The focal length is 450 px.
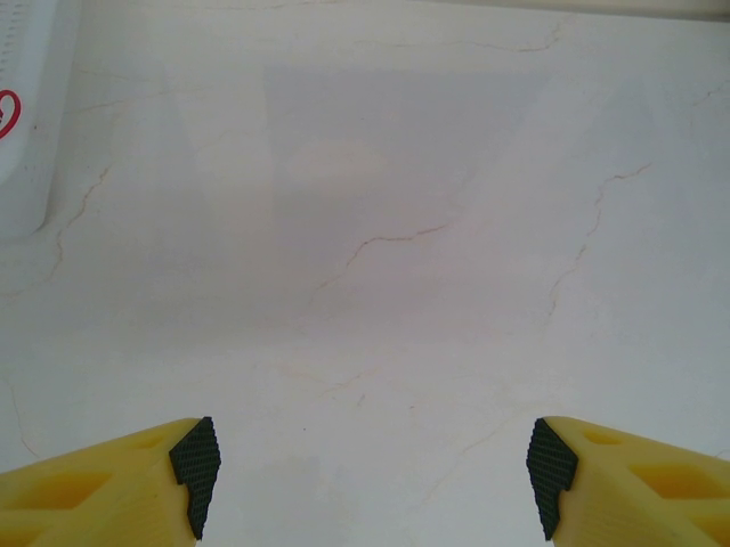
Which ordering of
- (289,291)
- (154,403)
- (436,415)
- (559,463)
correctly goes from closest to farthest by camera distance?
(559,463) → (154,403) → (436,415) → (289,291)

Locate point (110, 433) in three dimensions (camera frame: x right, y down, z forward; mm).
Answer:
(-158, 99, 275)

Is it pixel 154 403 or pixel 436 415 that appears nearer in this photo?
pixel 154 403

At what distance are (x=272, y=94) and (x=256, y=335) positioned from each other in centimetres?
22.3

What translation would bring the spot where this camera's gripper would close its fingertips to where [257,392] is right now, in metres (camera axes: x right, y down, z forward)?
(-0.074, 0.045, 0.203)

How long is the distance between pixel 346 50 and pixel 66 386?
37.0 centimetres

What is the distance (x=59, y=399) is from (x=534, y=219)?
1.233 ft

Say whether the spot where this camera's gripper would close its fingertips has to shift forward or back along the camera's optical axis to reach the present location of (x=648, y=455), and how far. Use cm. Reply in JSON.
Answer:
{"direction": "back", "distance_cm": 2.2}

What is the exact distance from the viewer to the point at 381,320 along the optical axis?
0.33 m

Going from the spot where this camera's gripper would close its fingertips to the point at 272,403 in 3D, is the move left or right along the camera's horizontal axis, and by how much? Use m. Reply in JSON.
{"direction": "left", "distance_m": 0.063}

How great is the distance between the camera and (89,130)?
0.36 metres

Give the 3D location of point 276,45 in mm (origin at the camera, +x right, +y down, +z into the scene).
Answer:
(-85, -218, 426)

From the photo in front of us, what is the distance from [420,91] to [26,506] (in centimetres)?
43.1

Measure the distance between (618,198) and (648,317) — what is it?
0.375 feet

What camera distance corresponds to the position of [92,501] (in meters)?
0.06

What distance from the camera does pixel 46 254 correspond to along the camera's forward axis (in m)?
0.31

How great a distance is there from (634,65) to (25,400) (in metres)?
0.63

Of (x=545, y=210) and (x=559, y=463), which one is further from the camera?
(x=545, y=210)

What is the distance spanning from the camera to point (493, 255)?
36.6cm

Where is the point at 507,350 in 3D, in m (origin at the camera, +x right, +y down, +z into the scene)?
(0.105, 0.058, 0.334)

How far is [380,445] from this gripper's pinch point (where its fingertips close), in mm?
216

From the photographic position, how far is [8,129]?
0.23 meters

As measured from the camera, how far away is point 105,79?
15.00 inches

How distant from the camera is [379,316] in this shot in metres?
0.33

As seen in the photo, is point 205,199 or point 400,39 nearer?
point 205,199

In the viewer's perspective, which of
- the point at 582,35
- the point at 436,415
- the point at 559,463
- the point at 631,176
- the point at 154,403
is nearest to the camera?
the point at 559,463

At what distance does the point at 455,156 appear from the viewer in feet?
1.32
